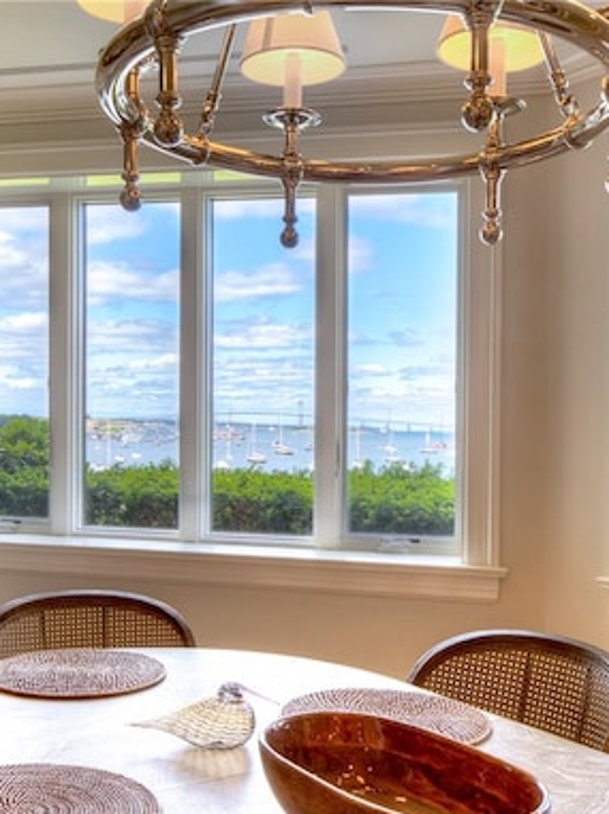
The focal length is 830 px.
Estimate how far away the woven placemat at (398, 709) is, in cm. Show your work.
Edges: (289, 700), (492, 730)
Real size: about 38.9 cm
Size in the image = sqrt((492 - 289)^2 + (730 - 700)^2) = 205 px
Depth = focal length * real size / size in the image = 830 * 38.9 / 205 = 157.5 cm
